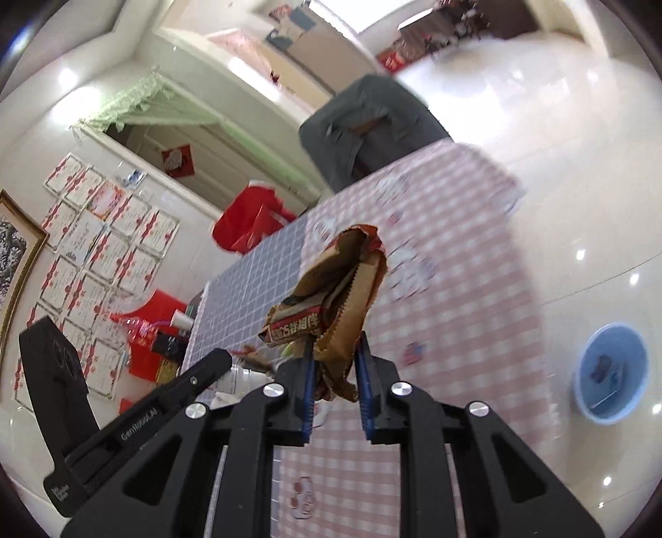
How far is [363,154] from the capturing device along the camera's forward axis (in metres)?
1.01

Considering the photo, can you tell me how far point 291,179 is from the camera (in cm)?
228.0

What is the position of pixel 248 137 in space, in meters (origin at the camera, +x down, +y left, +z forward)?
(-1.225, 0.748, 1.900)

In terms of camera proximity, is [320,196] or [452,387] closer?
[452,387]

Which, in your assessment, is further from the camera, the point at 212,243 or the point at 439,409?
the point at 212,243

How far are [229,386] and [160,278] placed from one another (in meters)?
1.30

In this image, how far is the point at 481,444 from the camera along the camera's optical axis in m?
0.05

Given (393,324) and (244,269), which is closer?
(393,324)

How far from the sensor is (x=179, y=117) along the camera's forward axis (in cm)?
140.1

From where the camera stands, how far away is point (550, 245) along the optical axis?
0.73 meters

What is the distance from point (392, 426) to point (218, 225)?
1.28m

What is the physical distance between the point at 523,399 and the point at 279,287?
1.496 feet

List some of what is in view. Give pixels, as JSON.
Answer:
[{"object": "blue plastic basin", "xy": [610, 373]}]

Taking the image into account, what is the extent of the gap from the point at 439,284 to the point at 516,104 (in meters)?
1.87

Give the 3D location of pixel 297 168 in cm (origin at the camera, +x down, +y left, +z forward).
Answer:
(-104.0, 34.2, 226.3)

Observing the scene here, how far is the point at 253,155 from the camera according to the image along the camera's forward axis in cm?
205.0

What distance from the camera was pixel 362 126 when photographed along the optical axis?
2.865 ft

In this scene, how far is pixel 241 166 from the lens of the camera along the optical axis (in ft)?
6.89
